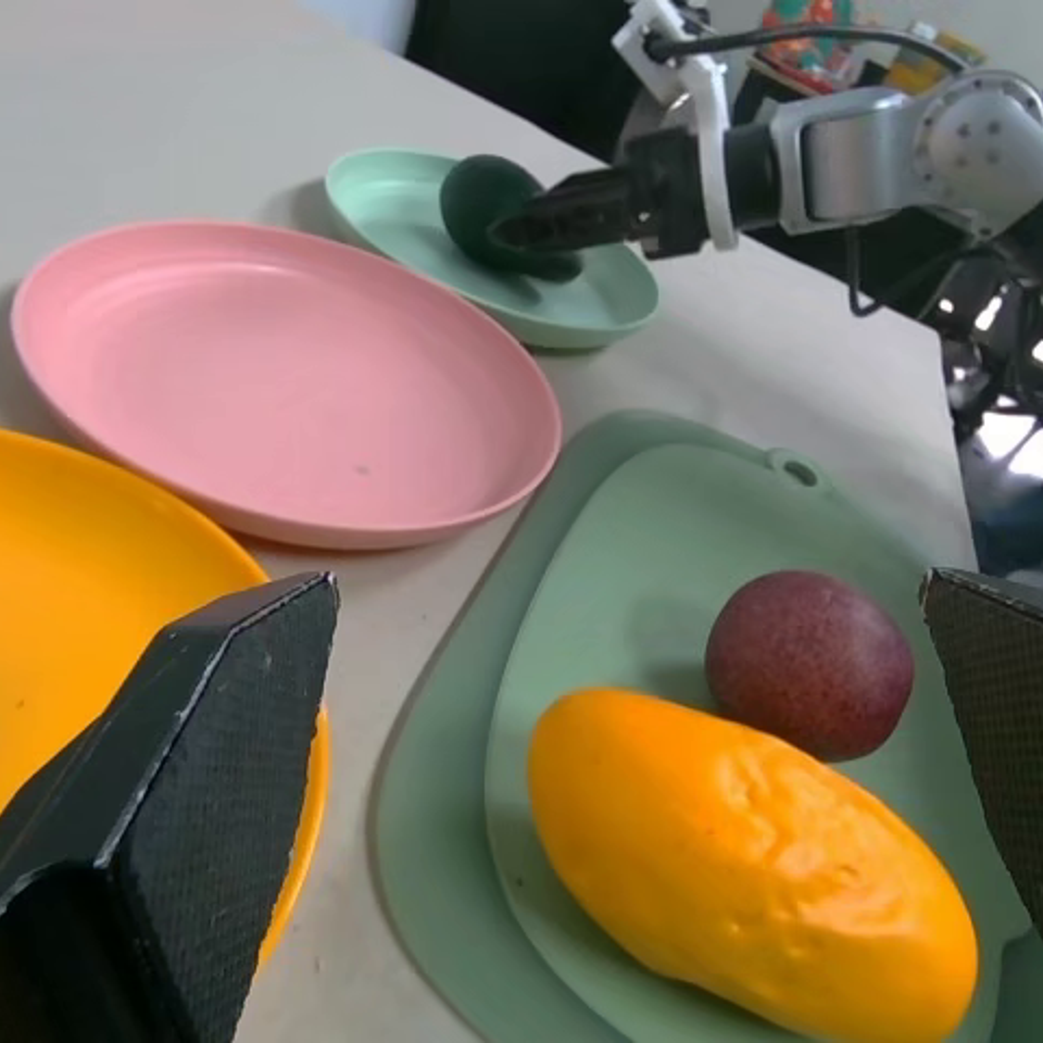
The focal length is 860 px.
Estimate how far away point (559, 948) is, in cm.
19.3
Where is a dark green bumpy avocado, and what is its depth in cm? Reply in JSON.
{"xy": [483, 190], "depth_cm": 42.8}
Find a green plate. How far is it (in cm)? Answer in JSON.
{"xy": [383, 194], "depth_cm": 48.2}
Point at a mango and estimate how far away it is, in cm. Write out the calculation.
Position in the image: (750, 874)
Edge pixels: (528, 776), (977, 965)
Apparent size = sqrt((977 - 528)^2 + (965 - 776)^2) = 487 px
Actual size ≈ 10.3 cm
Distance from the camera = focal length * actual size / apparent size = 860 * 10.3 / 487 = 18.2 cm
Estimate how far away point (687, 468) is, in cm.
38.0
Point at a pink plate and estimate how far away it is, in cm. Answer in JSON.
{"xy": [296, 381], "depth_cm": 32.5}
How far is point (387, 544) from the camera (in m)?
0.26
